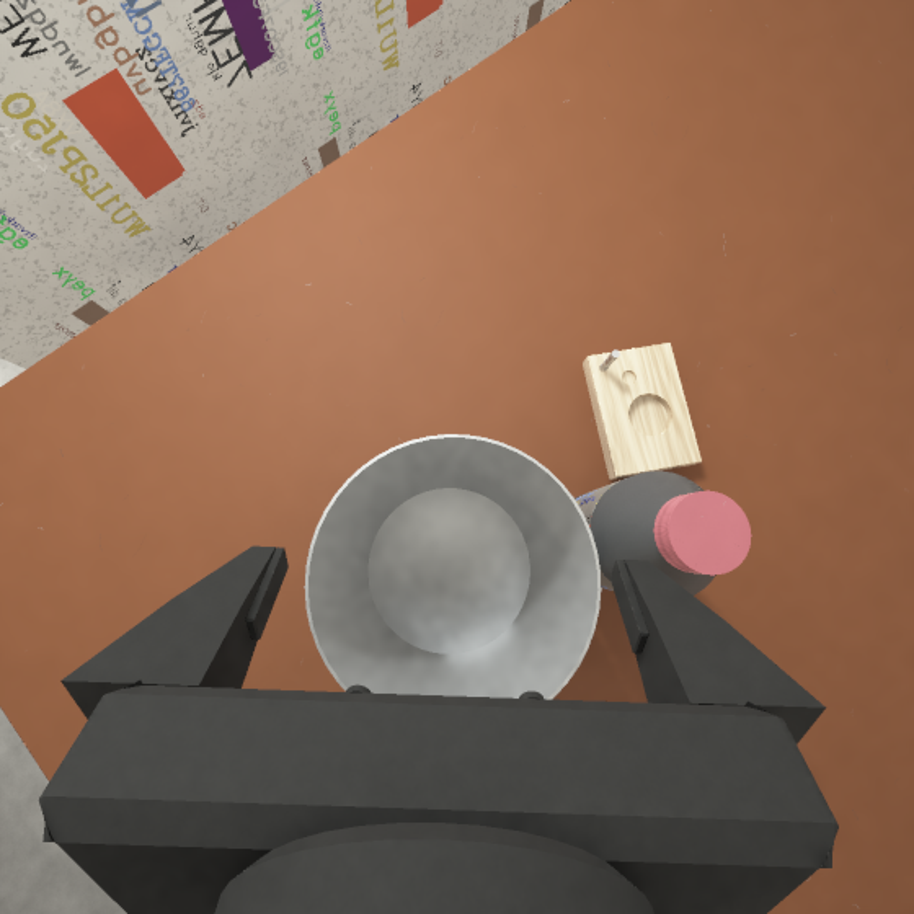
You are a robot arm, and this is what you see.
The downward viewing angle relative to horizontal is 80°.
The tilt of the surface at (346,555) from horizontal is 83°.
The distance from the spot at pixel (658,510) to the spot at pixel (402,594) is 6 inches.
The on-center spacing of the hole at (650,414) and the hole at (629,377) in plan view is 1 inch.
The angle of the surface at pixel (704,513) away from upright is 90°.
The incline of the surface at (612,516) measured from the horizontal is 60°.
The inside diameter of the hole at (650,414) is 1 inch.
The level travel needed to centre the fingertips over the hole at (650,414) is 6 inches.
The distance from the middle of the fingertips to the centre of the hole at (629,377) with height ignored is 6 inches.
